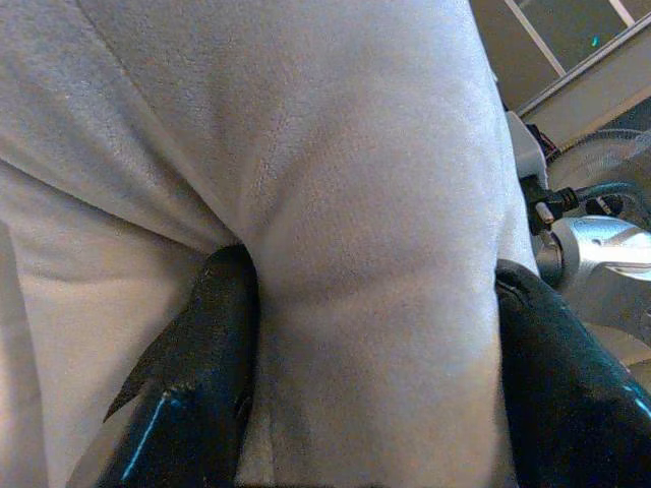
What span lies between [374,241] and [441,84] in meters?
0.033

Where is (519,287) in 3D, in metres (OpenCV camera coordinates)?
(0.035, 0.008, 0.076)

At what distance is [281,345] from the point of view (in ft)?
0.258

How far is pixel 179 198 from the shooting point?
3.35 inches

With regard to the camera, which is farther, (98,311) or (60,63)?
(98,311)

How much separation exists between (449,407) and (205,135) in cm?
6.1

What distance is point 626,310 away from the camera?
237 mm

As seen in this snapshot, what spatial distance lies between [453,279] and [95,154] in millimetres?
68

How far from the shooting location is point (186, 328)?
68 millimetres

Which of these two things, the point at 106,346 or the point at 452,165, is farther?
the point at 106,346

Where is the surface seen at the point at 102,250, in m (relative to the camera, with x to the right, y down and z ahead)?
(-0.052, 0.001, 0.094)

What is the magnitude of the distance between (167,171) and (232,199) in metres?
0.015

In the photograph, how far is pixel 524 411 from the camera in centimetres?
6.8

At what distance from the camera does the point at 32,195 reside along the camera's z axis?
0.089 meters

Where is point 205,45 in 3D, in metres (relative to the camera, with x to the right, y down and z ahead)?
(-0.020, -0.032, 0.066)

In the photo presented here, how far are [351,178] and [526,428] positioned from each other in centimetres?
5.0

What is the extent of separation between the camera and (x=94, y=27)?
2.45 inches

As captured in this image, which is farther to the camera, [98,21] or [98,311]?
[98,311]

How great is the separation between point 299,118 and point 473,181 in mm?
32

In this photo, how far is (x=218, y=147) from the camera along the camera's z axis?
0.075 metres

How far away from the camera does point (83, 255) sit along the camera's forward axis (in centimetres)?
9.3
